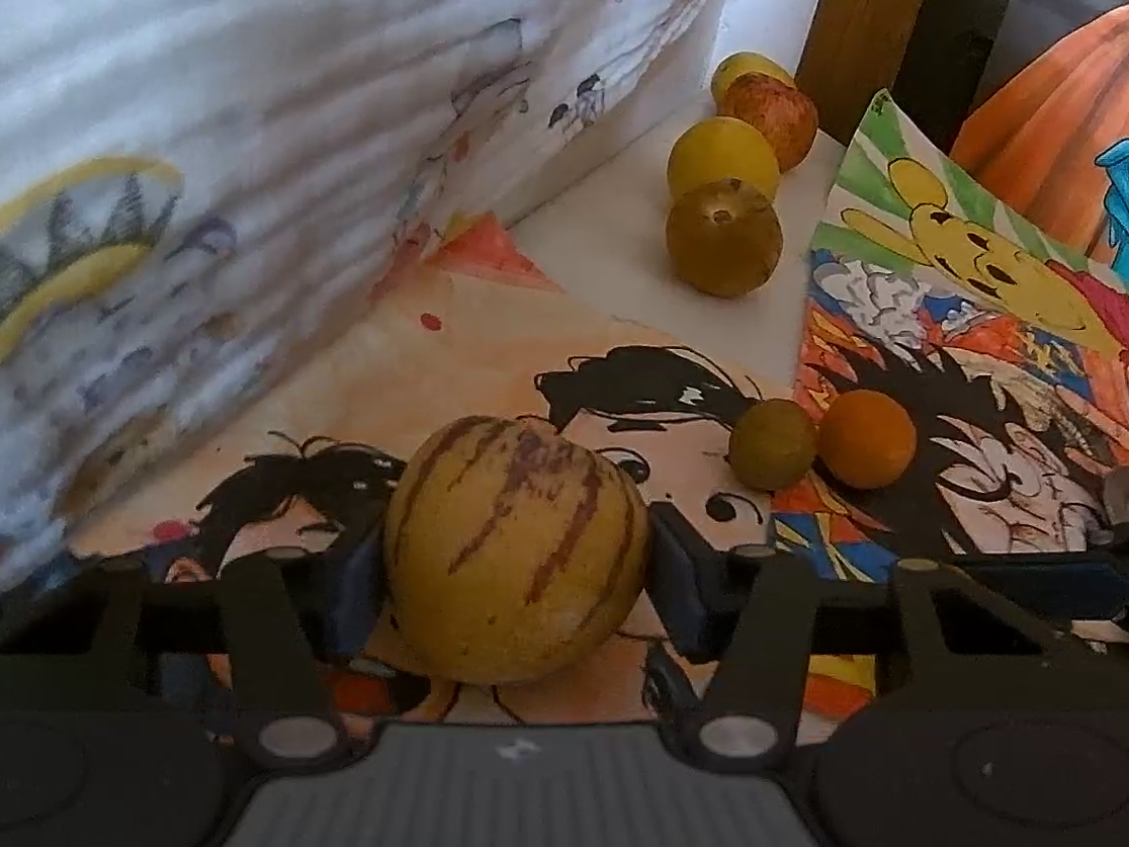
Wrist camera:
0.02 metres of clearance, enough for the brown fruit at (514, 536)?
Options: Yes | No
No
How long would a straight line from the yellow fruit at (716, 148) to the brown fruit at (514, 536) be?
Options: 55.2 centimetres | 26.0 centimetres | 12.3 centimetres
26.0 centimetres
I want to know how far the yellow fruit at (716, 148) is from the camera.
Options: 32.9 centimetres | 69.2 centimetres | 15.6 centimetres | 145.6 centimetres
32.9 centimetres
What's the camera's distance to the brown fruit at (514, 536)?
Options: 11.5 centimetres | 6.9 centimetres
11.5 centimetres
